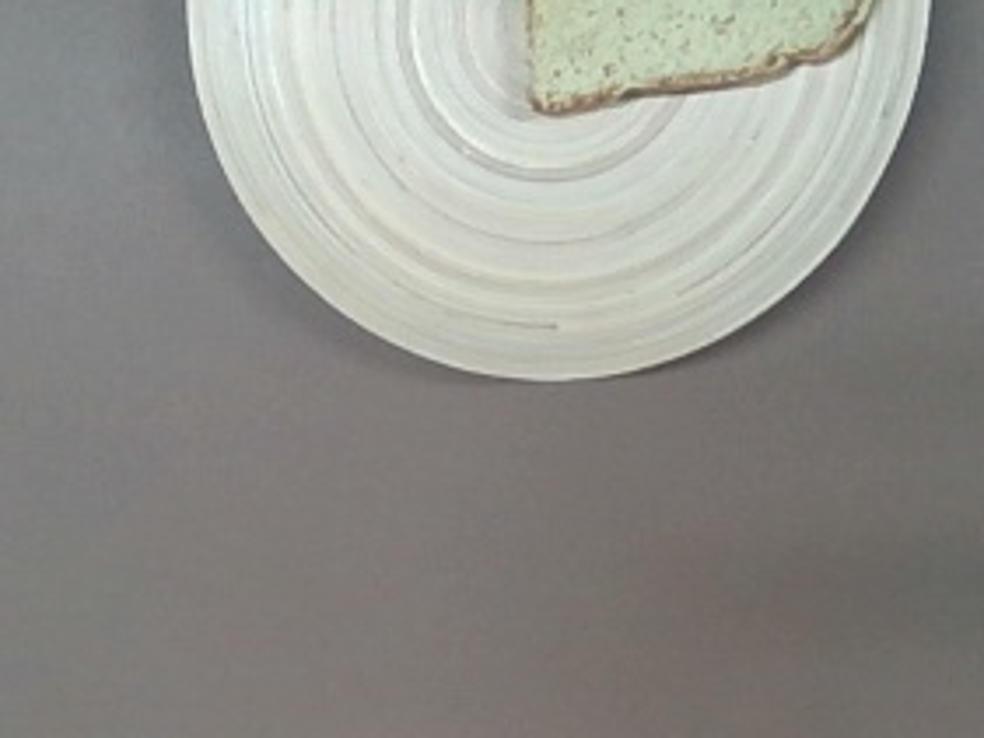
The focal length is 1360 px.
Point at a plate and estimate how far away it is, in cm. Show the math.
Pixel: (513, 243)
Edge pixels: (190, 27), (926, 27)
Apparent size = 926 - 190 = 736 px
True size ≈ 30.9 cm
Distance = focal length * true size / apparent size = 1360 * 30.9 / 736 = 57.1 cm
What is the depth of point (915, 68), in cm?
56.0
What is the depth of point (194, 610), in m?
0.67
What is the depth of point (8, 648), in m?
0.68
